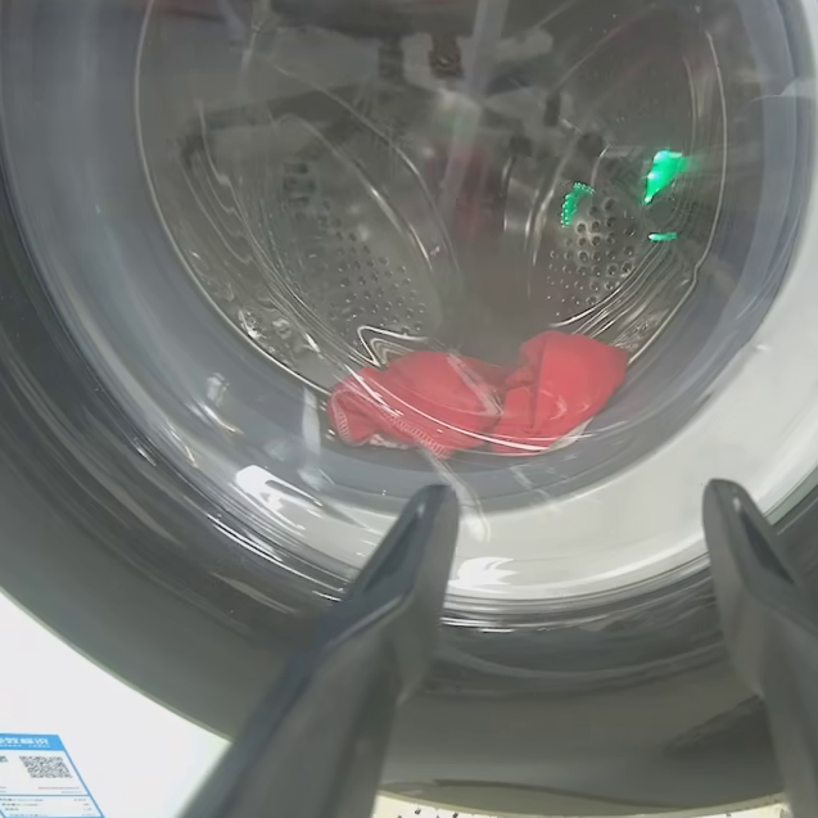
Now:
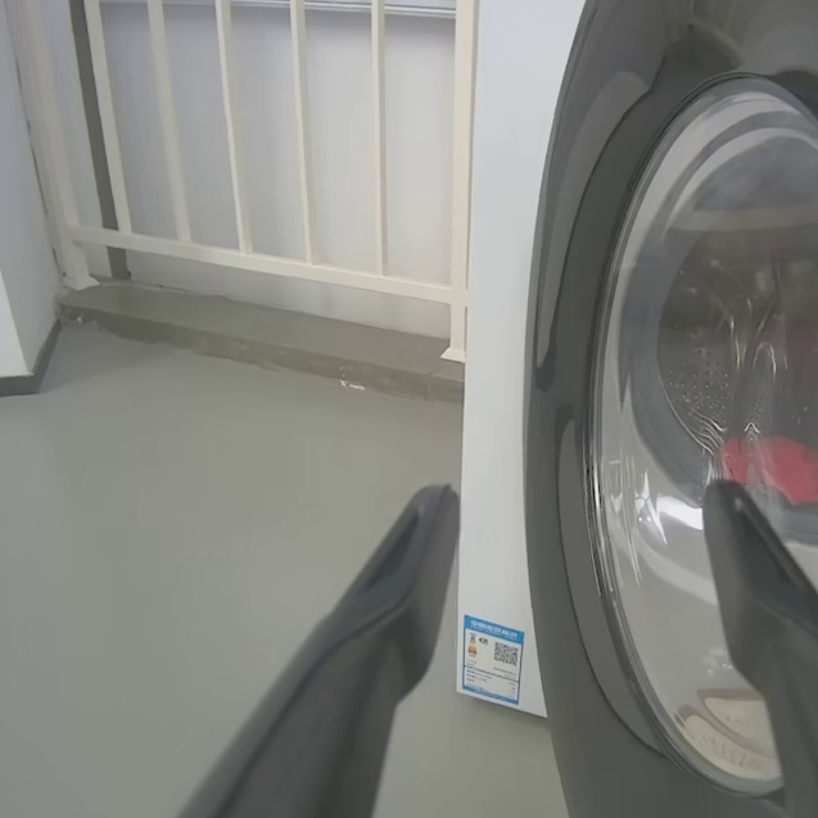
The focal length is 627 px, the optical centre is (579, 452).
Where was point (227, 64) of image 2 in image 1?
out of view
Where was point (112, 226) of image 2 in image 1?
out of view
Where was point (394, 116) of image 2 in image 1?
out of view
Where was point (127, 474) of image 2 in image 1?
out of view
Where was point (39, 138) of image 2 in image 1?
out of view
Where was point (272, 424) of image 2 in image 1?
out of view
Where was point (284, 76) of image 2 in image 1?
out of view
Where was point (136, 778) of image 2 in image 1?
out of view
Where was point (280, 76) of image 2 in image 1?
out of view
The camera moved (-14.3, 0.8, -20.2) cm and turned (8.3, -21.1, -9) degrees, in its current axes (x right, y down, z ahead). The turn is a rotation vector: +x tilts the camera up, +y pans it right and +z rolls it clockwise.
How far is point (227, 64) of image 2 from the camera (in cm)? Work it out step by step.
In image 1: out of view, so can't triangulate
Depth by eye ≈ 125.6 cm
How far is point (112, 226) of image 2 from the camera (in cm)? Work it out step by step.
In image 1: out of view, so can't triangulate
Depth by eye ≈ 146.6 cm
